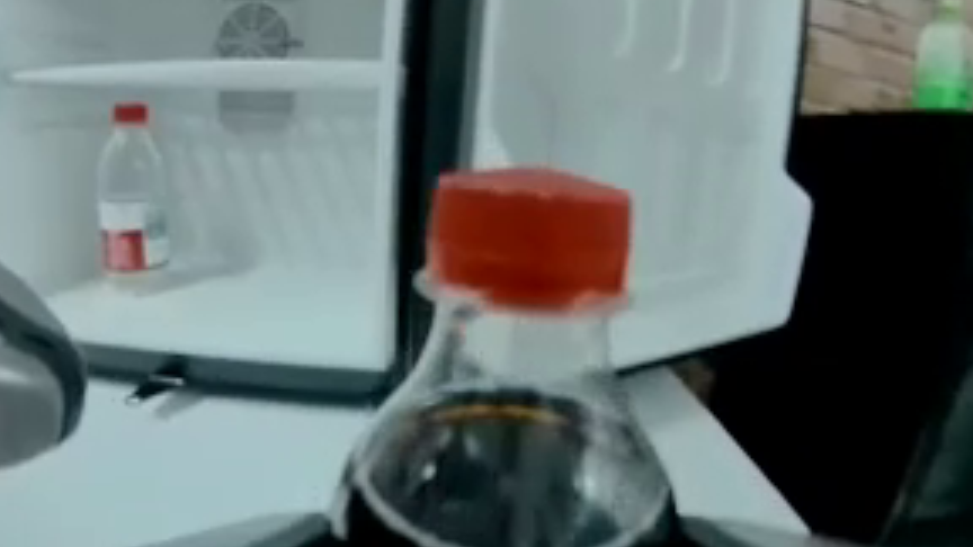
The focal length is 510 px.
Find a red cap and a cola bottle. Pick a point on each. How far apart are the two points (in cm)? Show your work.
Red cap: at (518, 241), depth ≈ 8.1 cm
Cola bottle: at (505, 511), depth ≈ 8.4 cm
Gap in the image plane ≈ 4.6 cm
Depth gap = 8.4 - 8.1 = 0.3 cm
Total distance = √(gap in the image plane² + depth gap²) = √(4.6² + 0.3²) = 4.6 cm
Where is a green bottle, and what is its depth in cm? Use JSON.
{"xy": [947, 59], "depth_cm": 55.7}
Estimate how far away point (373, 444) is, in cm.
9.8
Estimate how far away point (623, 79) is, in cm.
35.4
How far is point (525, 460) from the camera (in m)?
0.087
